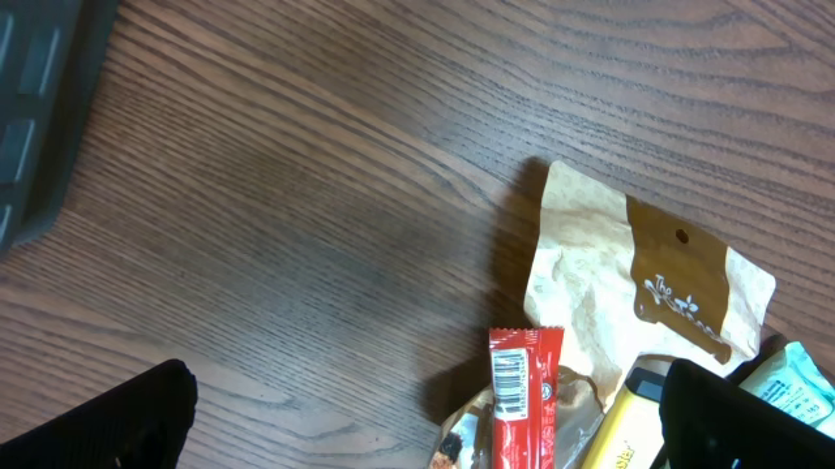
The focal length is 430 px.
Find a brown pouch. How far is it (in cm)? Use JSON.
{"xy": [647, 291], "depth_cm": 18.5}
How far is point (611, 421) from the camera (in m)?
0.193
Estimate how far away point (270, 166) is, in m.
0.211
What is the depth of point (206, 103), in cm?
20.4
